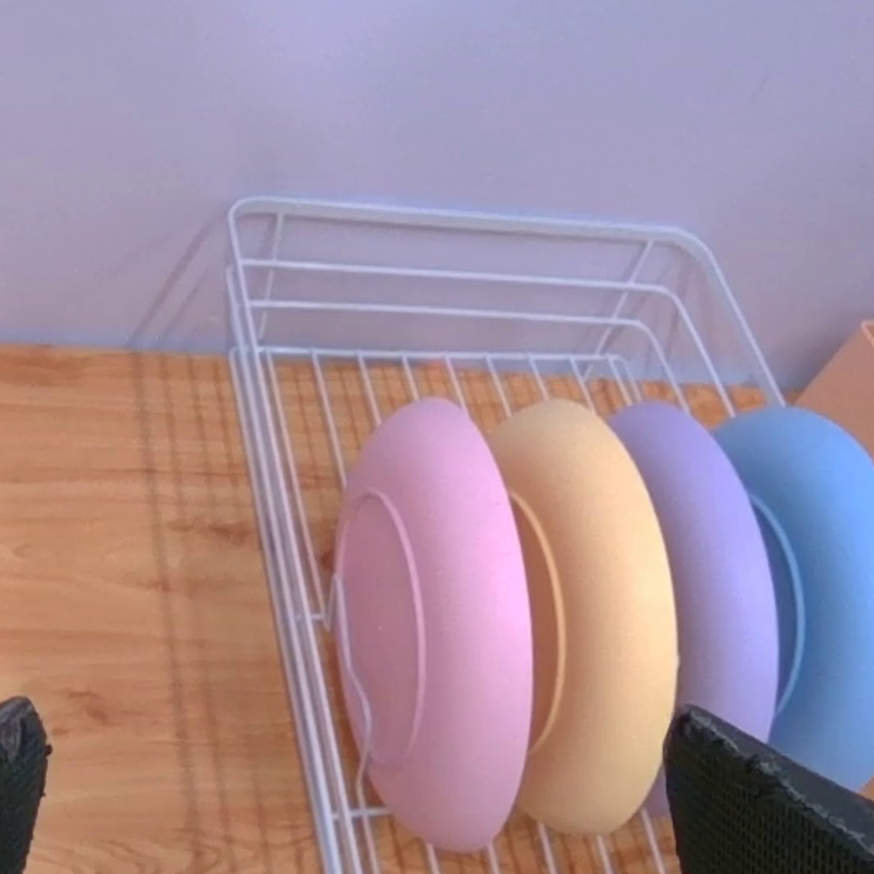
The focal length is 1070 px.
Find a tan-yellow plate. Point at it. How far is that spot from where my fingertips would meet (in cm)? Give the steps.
Where the fingertips would meet: at (350, 729), depth ≈ 14.9 cm
Tan-yellow plate: at (579, 497), depth ≈ 40.2 cm
Ahead = object depth - fingertip depth = 40.2 - 14.9 = 25.3 cm
Right of the fingertips ≈ 8.5 cm
Down from the fingertips ≈ -5.5 cm
Total distance = sqrt(ahead^2 + right^2 + down^2) = sqrt(25.3^2 + 8.5^2 + (-5.5)^2) = 27.3 cm
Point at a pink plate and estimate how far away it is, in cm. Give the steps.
Pixel: (432, 612)
Opposite edges: (413, 404), (452, 847)
Apparent span = sqrt((452 - 413)^2 + (847 - 404)^2) = 445 px
True span ≈ 17.5 cm
Distance = focal length * true span / apparent span = 1070 * 17.5 / 445 = 42.1 cm
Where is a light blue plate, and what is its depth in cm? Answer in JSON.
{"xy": [843, 568], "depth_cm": 42.6}
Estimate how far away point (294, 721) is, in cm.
54.8
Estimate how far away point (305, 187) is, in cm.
58.4
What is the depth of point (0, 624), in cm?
54.0
